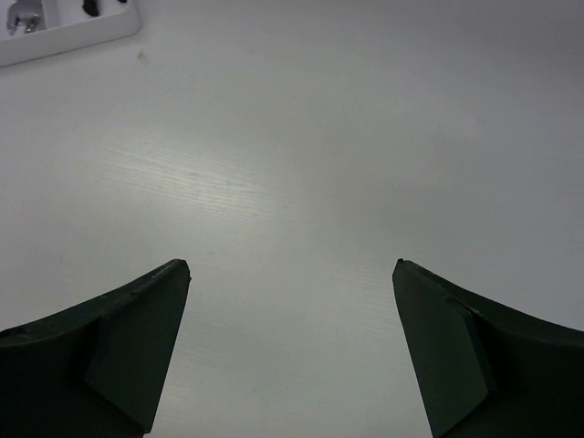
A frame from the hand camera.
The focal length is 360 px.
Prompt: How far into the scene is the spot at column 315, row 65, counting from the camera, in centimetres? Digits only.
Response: 45

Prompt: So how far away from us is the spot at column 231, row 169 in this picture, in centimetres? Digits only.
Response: 42

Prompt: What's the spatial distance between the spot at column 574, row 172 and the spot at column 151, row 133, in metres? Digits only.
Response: 0.50

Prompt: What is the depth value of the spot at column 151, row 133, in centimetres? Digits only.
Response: 43

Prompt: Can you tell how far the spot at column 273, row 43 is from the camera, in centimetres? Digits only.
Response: 46

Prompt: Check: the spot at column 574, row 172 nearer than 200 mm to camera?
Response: nope

